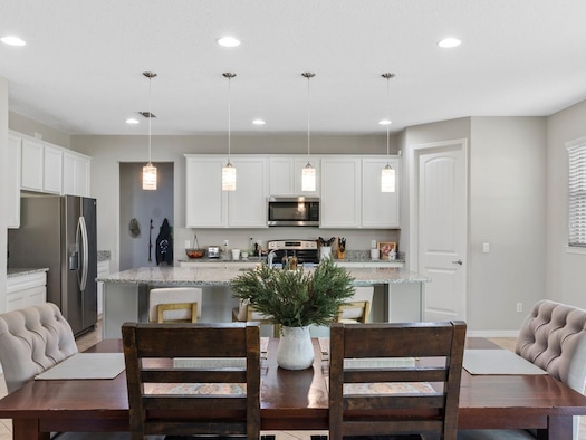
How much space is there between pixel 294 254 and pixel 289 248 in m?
0.10

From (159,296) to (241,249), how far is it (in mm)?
3172

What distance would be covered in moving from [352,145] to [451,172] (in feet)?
4.95

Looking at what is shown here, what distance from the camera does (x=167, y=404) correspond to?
4.43 ft

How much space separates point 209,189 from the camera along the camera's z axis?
6115mm

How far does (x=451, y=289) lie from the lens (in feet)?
17.8

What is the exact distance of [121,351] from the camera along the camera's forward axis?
6.91 feet

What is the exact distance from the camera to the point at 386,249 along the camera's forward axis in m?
6.14

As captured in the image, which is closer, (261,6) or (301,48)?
(261,6)

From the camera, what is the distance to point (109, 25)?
290 centimetres

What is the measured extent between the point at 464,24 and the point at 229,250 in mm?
4365

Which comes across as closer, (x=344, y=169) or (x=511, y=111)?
(x=511, y=111)

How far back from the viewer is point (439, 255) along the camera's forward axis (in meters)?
5.55

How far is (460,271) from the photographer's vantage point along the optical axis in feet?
17.5

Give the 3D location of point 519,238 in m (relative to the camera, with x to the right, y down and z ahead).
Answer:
(2.60, 0.21, 5.18)

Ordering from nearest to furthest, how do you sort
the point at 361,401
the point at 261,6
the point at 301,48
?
the point at 361,401
the point at 261,6
the point at 301,48

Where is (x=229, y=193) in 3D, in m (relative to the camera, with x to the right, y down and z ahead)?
(-0.84, -0.35, 6.09)

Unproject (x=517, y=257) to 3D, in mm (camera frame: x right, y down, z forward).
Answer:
(2575, 429, 5173)

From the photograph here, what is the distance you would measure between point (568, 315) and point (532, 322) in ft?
0.86

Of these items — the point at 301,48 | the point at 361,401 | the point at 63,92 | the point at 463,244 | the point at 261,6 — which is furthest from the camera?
the point at 463,244

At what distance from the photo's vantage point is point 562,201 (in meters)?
4.86

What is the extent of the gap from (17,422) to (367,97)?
153 inches

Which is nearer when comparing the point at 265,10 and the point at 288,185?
the point at 265,10
